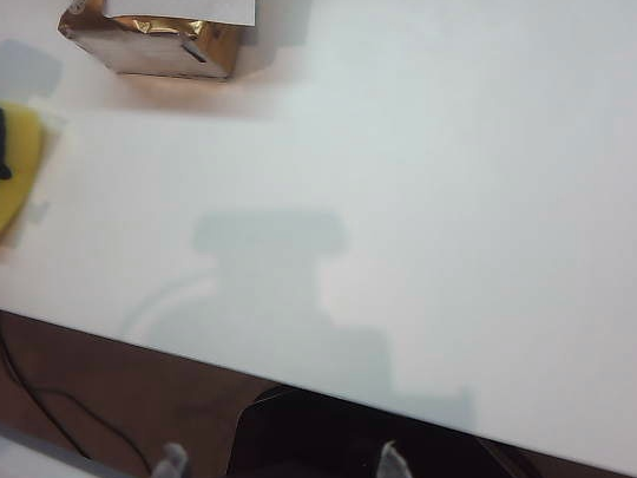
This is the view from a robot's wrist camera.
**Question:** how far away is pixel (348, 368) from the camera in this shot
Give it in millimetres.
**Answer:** Maybe 287mm.

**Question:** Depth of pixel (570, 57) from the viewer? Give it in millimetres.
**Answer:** The depth is 270mm.

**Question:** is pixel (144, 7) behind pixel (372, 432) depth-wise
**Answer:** no

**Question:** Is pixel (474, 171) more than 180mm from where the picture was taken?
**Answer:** yes

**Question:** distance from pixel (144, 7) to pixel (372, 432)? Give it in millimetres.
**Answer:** Somewhere around 790mm.

